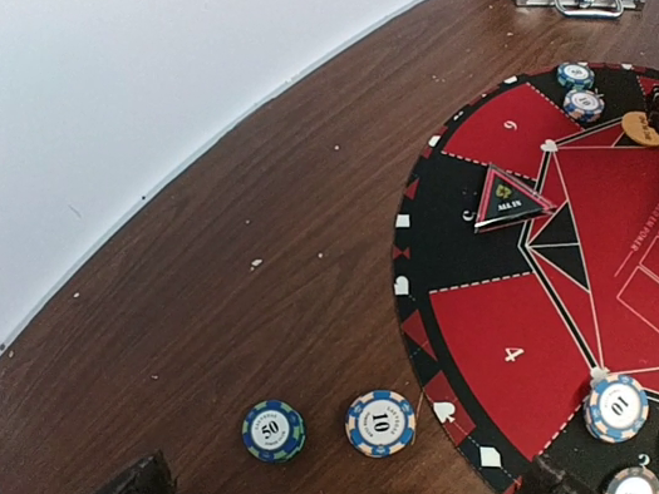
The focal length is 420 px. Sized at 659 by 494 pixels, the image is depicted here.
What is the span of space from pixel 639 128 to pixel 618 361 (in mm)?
234

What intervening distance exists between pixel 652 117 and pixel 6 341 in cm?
63.8

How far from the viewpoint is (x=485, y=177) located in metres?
0.334

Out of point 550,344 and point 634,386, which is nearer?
point 634,386

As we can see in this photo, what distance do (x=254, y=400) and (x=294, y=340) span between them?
52 mm

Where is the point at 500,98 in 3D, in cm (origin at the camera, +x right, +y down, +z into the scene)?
(17.0, -15.1, 38.4)

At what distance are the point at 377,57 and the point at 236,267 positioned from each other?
0.312 meters

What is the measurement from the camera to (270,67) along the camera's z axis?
0.486m

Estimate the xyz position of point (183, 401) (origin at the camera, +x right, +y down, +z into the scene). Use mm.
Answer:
(-111, 116, 293)

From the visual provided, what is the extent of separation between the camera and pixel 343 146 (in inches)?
15.82

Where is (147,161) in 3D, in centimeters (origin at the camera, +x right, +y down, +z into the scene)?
(-20.6, -9.9, 44.5)

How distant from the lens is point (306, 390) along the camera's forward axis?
27.6 cm

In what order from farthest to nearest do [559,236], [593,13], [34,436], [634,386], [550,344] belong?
[593,13] > [34,436] > [559,236] > [550,344] > [634,386]

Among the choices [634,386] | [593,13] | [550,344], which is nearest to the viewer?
[634,386]

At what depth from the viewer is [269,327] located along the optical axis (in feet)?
1.020

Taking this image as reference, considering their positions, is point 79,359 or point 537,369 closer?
point 537,369

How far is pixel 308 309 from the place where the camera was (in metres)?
0.311

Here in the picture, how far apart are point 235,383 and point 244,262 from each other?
0.105m

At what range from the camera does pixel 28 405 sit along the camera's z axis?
0.330m

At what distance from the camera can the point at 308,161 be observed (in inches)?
15.84

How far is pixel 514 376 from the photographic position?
0.241m

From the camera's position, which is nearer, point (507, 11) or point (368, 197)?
point (368, 197)
